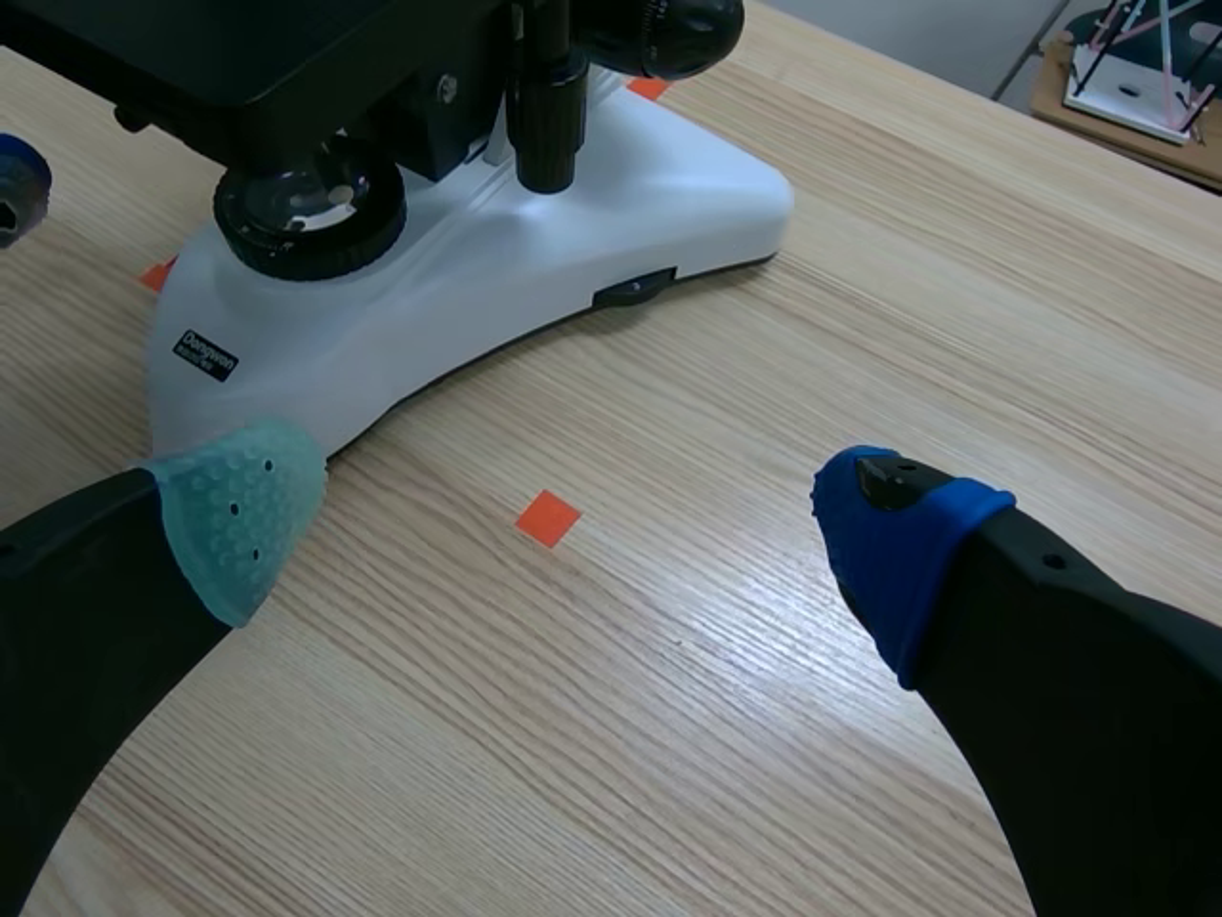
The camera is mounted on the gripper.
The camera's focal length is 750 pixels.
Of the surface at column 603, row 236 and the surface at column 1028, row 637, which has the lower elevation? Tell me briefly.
It's the surface at column 603, row 236.
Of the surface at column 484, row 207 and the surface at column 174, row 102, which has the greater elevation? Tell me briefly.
The surface at column 174, row 102 is higher.
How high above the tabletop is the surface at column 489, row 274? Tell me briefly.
It's 5.7 centimetres up.
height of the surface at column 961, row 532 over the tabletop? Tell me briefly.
It's 20.1 centimetres up.
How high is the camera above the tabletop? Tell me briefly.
The camera is at 27.9 centimetres.
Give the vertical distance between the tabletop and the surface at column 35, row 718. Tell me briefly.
Its height is 19.3 centimetres.
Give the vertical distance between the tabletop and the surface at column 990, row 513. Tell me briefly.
It's 20.2 centimetres up.
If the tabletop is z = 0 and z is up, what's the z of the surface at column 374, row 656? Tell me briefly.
Its height is 0.0 centimetres.
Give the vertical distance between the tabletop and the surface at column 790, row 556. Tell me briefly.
It's 0.0 centimetres up.
